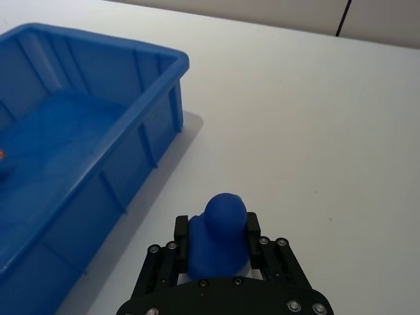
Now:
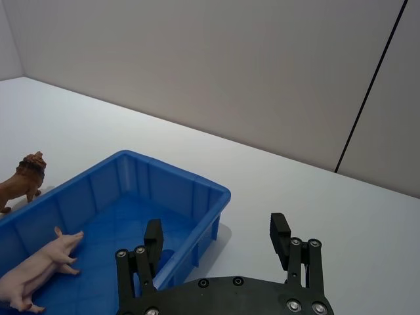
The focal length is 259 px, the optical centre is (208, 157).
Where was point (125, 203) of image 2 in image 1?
[54, 105]
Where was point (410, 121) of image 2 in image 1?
out of view
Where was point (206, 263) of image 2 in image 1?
[168, 163]
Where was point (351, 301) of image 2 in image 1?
[365, 181]
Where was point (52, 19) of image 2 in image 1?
out of view
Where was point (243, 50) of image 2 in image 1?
out of view
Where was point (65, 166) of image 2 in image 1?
out of view
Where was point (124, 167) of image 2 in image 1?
[38, 52]
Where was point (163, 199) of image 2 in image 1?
[104, 91]
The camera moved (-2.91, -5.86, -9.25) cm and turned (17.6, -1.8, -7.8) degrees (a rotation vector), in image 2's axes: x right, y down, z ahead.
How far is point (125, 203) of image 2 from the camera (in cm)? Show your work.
Same point in image 1: (54, 105)
Lens distortion: small
With the camera's turn undone = (54, 105) rotated by (-17.6, 1.8, 7.8) degrees = (71, 166)
Disparity in x = 71 - 125 = -54 px
Pixels from centre = 71 - 208 = -137 px
Depth = (focal length * move right - pixels from centre * move ahead) / disparity = (259 * (-2.91) - (-137) * (-9.25)) / (-54) = (-753.69 - 1267.25) / (-54) = -2020.94 / (-54) = 37.4 cm
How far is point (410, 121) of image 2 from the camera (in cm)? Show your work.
Same point in image 1: out of view, so can't triangulate
Estimated depth ~ 41.0 cm
